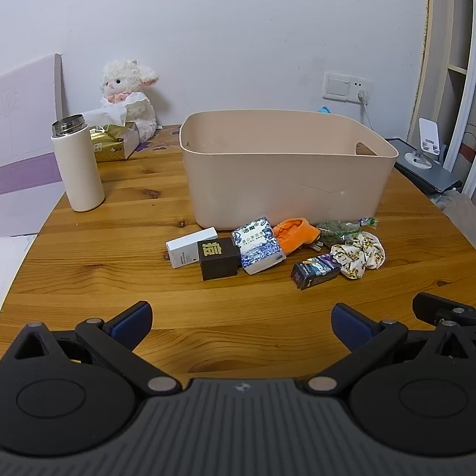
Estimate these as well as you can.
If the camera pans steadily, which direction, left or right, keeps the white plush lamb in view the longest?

Left.

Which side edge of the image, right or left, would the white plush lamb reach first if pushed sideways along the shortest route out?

Left.

